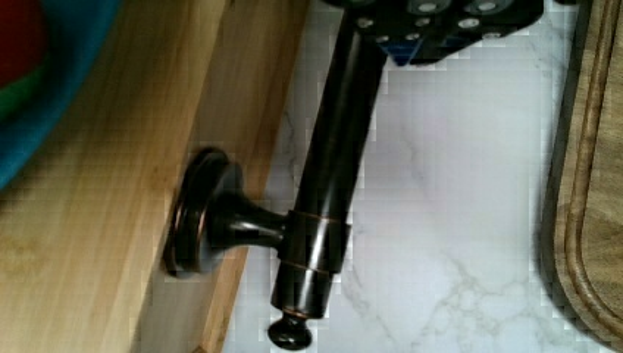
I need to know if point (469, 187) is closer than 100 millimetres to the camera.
nope

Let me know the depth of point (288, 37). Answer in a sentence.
Seen from the camera, point (288, 37) lies at a depth of 247 millimetres.

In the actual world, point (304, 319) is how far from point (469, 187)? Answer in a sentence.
The direct distance between point (304, 319) and point (469, 187) works out to 134 millimetres.

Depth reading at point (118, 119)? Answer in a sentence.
The camera sees point (118, 119) at a depth of 136 millimetres.

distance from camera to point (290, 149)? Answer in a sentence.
The scene depth at point (290, 149) is 265 millimetres.

